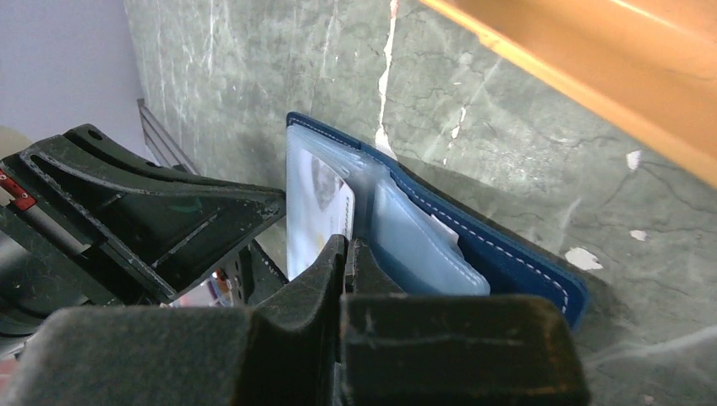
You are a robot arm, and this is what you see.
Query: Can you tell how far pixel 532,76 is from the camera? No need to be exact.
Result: 95mm
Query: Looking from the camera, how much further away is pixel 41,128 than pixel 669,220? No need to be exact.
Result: 409mm
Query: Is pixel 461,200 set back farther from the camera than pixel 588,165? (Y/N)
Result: Y
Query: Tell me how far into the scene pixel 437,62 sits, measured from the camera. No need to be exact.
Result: 117mm
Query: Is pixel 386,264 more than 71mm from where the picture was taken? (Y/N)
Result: Y
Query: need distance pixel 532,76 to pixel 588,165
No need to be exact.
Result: 27mm
